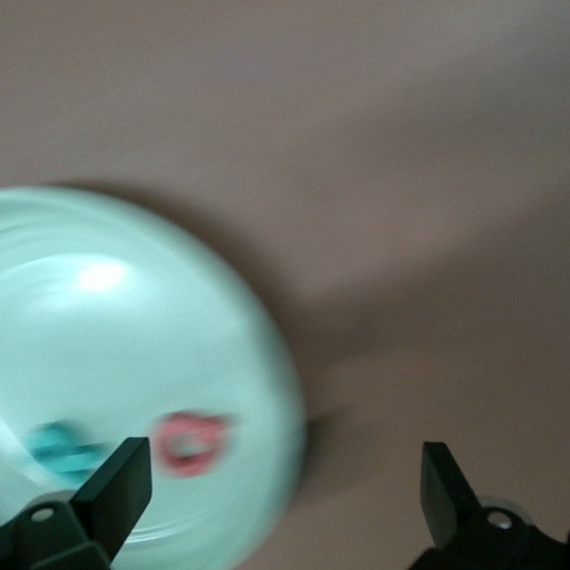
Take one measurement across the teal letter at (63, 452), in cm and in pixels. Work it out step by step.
True size ~ 2.6 cm
Edge pixels: (51, 472), (79, 430)
Size in pixels = sqrt((79 - 51)**2 + (472 - 430)**2) = 50 px
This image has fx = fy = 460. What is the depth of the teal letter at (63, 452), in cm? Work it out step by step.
Depth = focal length * true size / size in pixels = 460 * 2.6 / 50 = 23.9 cm
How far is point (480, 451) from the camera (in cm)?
22.3
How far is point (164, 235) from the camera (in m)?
0.195
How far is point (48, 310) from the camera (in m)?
0.209
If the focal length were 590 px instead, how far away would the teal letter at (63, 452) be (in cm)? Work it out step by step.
Depth = focal length * true size / size in pixels = 590 * 2.6 / 50 = 30.7 cm
